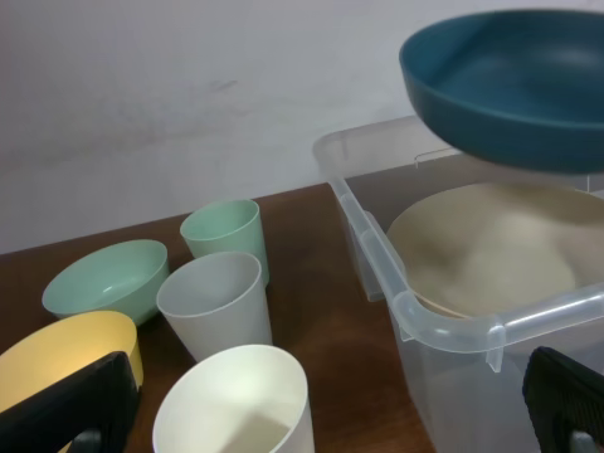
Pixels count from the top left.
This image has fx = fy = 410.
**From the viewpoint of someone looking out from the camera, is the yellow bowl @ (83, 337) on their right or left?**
left

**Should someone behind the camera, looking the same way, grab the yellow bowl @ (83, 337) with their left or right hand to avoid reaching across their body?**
left

